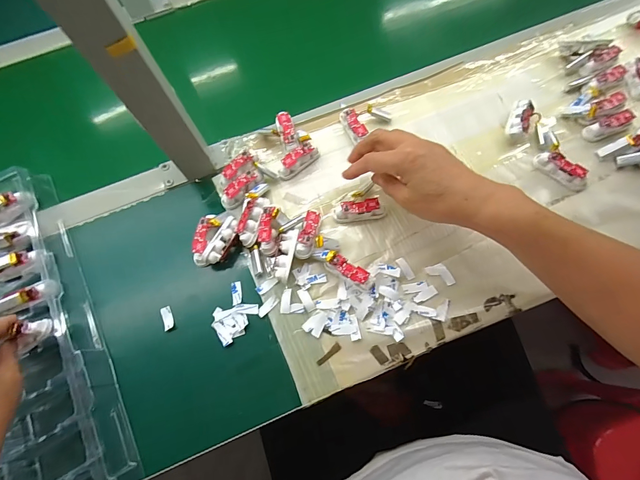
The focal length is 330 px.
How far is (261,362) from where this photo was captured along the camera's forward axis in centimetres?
34.1

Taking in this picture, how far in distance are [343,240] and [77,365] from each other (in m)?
0.299

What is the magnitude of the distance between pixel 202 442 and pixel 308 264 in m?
0.204

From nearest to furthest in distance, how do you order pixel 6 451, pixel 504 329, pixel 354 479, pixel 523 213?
pixel 523 213 → pixel 6 451 → pixel 354 479 → pixel 504 329

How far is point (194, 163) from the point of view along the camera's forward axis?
0.402 m

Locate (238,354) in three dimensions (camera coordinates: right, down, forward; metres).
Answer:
(-0.087, 0.122, 0.345)

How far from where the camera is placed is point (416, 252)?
37.3 centimetres

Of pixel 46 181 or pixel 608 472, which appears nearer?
pixel 46 181

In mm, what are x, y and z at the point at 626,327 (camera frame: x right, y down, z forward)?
(239, 68, 255)

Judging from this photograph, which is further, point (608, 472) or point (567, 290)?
point (608, 472)

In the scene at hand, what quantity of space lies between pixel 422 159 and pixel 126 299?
356mm

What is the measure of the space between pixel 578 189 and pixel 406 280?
0.237 m

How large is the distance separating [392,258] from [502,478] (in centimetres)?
24.4

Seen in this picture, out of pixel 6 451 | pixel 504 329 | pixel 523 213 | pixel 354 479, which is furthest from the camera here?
pixel 504 329

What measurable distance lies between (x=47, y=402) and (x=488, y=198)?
1.585ft

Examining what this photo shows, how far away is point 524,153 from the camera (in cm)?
41.7

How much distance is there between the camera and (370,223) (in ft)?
1.276

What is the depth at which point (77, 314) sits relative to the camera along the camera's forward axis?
366 mm

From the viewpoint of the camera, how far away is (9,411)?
27.4 cm

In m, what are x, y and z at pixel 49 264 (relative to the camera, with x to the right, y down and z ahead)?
(-0.310, 0.029, 0.374)

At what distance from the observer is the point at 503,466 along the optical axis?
0.341 m

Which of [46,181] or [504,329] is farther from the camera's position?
[504,329]

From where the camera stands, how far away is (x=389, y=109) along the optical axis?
44.4 centimetres
